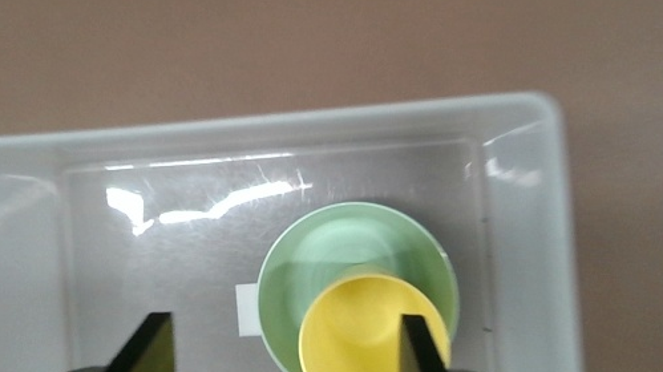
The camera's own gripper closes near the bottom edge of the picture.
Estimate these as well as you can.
What forward distance along the approach axis separates the fingertips from the yellow cup near (350, 324)?
(1) 32.8 centimeters
(2) 6.8 centimeters
(3) 15.0 centimeters
(3)
How far apart sideways are the gripper tips and the yellow cup near (350, 324), and in what direction?
(1) 3.0 centimeters left
(2) 3.0 centimeters right
(2)
